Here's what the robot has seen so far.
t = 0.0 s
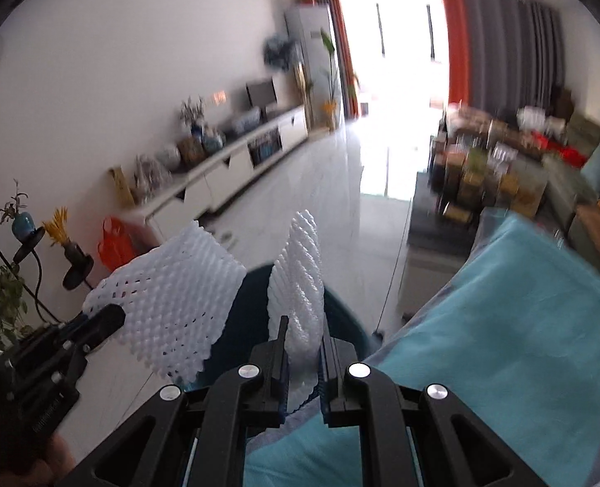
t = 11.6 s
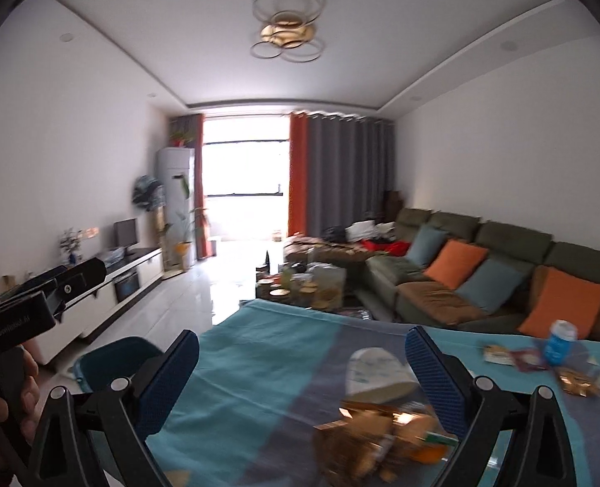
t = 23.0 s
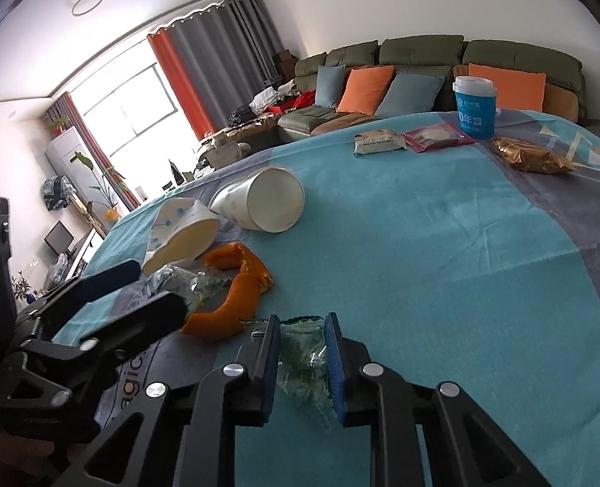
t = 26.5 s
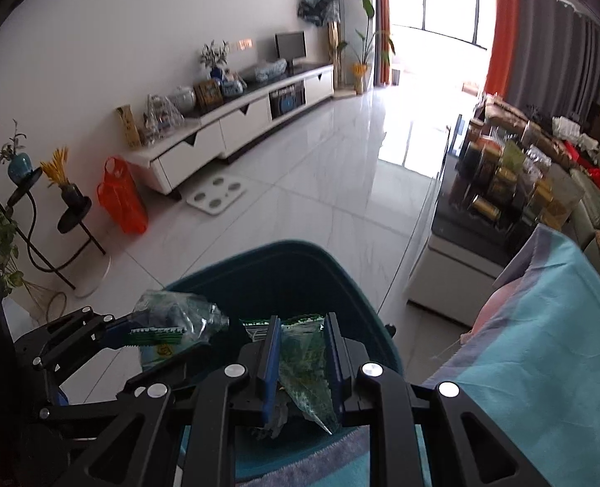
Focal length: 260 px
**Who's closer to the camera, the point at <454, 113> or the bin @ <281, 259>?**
The bin @ <281, 259>, by the look of it.

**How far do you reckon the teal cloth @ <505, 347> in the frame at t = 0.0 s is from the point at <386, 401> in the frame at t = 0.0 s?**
Roughly 0.5 ft in a straight line.

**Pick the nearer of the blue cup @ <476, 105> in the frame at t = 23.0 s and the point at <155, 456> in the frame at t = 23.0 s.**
I'd say the point at <155, 456> in the frame at t = 23.0 s.

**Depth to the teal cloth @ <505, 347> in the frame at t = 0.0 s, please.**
The camera is 0.5 ft from the teal cloth @ <505, 347> in the frame at t = 0.0 s.

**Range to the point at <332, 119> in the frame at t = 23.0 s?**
Its depth is about 5.3 ft.

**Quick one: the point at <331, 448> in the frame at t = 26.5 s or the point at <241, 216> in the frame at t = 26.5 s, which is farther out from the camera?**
the point at <241, 216> in the frame at t = 26.5 s

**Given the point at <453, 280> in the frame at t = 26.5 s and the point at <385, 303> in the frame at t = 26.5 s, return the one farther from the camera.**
The point at <385, 303> in the frame at t = 26.5 s, I'd say.

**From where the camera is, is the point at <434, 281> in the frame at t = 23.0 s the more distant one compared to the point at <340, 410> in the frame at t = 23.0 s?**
Yes

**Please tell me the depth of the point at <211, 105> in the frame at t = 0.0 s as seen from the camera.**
6.2 ft.

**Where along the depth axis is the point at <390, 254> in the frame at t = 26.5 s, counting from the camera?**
The depth is 3.5 ft.

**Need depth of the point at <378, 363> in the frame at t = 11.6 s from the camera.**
Its depth is about 1.0 ft.

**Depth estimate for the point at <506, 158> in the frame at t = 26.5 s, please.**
Maybe 2.2 ft.

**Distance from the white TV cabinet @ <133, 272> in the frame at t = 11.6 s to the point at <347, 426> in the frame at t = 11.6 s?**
8.5 ft or so.

